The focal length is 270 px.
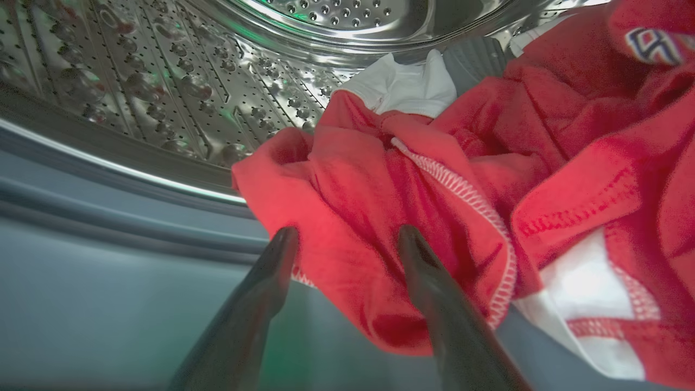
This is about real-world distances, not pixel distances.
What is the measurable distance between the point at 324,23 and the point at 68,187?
32.8 cm

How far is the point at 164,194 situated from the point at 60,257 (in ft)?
0.170

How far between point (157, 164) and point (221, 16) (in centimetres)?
28.7

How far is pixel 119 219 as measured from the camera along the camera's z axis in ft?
0.414

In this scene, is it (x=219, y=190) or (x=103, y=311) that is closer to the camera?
(x=103, y=311)

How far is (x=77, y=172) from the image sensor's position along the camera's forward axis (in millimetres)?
125

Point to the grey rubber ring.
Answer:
(108, 218)

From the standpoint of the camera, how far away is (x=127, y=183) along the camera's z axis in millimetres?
136

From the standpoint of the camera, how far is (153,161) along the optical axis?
0.148 metres

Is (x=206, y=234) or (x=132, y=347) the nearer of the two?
(x=132, y=347)

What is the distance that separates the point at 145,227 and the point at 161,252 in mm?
16

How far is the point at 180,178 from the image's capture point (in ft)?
0.488

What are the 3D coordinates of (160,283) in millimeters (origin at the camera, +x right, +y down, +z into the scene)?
(-91, 36, 124)

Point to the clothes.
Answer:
(434, 179)

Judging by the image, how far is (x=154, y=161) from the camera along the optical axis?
0.149m

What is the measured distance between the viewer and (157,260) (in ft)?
0.419

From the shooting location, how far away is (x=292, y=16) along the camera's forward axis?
13.22 inches

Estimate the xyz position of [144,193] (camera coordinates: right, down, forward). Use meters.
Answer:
(-0.110, -0.009, 0.139)

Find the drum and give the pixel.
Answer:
[162, 81]
